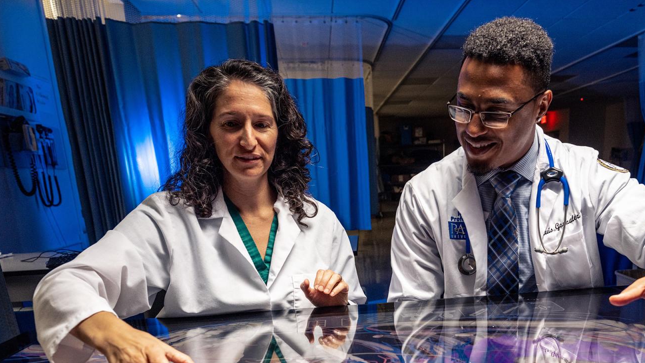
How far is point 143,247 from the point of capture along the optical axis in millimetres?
1236

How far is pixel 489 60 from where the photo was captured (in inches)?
44.7

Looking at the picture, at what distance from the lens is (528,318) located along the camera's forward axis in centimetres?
87

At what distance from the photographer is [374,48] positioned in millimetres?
4832

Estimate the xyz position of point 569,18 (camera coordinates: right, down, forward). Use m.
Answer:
(2.75, -1.82, 4.08)

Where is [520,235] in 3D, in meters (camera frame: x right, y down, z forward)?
(0.69, 0.19, 1.28)

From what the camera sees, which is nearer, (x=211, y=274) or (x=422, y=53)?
(x=211, y=274)

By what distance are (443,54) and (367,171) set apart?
2382 mm

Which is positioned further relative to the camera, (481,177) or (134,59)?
(134,59)

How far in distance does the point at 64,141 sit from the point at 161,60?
1136 millimetres

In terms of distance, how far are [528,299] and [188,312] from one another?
1.02 meters

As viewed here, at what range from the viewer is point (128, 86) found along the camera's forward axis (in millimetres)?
3082

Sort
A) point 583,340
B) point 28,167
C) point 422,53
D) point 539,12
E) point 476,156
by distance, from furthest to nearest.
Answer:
point 422,53
point 539,12
point 28,167
point 476,156
point 583,340

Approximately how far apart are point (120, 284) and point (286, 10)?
3406 millimetres

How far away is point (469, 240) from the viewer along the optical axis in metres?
1.31

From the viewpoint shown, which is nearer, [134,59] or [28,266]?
[28,266]

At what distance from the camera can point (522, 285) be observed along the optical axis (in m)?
1.24

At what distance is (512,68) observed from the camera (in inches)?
44.8

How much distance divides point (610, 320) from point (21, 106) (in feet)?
12.3

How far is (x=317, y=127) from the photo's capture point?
381 centimetres

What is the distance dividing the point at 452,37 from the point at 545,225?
3.88 m

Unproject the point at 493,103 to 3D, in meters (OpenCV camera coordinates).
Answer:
(0.53, -0.24, 1.15)

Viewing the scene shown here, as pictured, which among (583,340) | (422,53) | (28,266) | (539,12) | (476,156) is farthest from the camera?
(422,53)
